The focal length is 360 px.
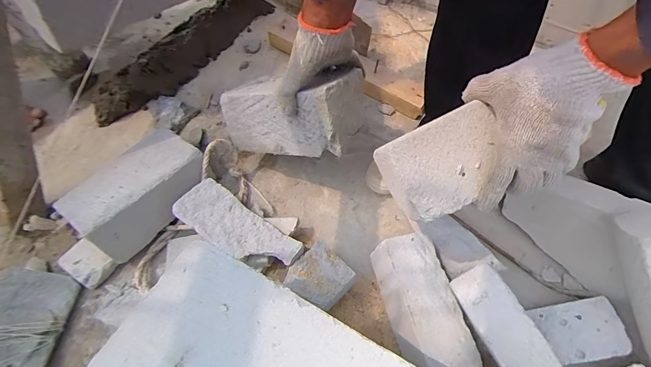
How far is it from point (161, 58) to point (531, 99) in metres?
0.692

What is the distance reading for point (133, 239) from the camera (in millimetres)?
561

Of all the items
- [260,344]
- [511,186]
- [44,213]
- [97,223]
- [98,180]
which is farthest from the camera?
[44,213]

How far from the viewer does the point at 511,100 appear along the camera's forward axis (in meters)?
0.340

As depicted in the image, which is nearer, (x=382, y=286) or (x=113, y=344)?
(x=113, y=344)

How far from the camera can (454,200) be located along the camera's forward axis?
386 millimetres

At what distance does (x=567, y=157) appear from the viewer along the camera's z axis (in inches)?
13.69

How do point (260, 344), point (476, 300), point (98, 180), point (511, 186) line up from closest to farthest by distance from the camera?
point (260, 344), point (511, 186), point (476, 300), point (98, 180)

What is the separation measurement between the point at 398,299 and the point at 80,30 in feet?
2.238

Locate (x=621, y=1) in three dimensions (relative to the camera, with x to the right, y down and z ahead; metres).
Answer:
(0.555, -0.341, 0.660)

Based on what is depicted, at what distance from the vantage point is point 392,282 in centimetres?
50.0

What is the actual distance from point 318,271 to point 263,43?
1.884 feet

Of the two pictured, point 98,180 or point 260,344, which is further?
point 98,180

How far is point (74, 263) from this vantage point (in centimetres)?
57.8

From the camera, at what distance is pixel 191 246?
367 mm

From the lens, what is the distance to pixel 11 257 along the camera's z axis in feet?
2.006

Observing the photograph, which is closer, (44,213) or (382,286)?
(382,286)

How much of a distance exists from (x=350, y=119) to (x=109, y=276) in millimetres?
449

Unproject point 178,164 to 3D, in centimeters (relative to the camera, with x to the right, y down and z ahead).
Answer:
(-22.8, -2.9, 56.8)

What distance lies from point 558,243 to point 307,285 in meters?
0.398

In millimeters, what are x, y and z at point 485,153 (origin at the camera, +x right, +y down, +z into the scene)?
(173, -33, 384)

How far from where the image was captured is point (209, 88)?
77.6 cm

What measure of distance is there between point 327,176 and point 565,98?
41.8cm
